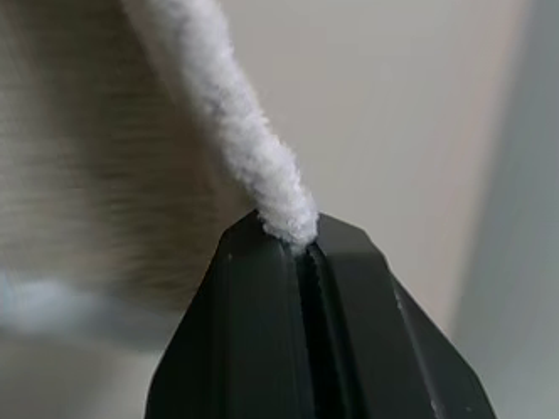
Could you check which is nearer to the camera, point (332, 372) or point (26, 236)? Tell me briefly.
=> The nearer one is point (332, 372).
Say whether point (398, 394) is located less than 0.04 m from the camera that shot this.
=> No.
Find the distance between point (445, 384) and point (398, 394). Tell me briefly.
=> 0.006 m
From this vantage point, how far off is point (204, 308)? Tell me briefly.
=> 0.070 m from the camera.
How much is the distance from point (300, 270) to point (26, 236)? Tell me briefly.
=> Straight line: 0.039 m.
